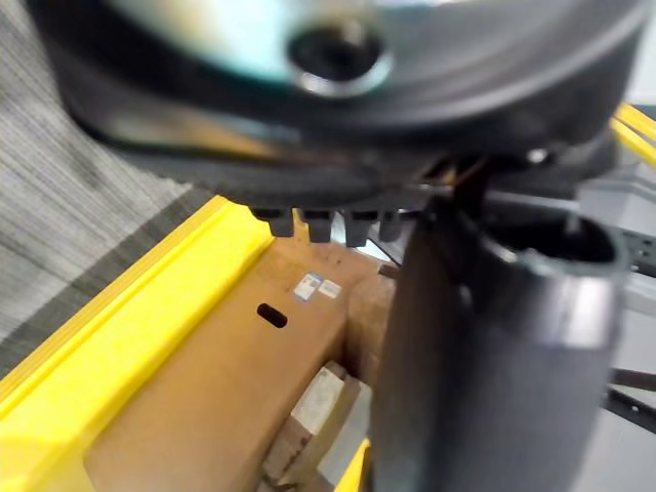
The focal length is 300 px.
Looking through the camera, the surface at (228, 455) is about 19.9 in away.
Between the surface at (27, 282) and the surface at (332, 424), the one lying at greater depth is the surface at (27, 282).
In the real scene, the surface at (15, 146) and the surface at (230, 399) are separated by 22.1 in, point to point.
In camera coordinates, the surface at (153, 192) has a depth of 27.6 in.
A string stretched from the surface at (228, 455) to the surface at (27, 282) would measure 20.1 in.
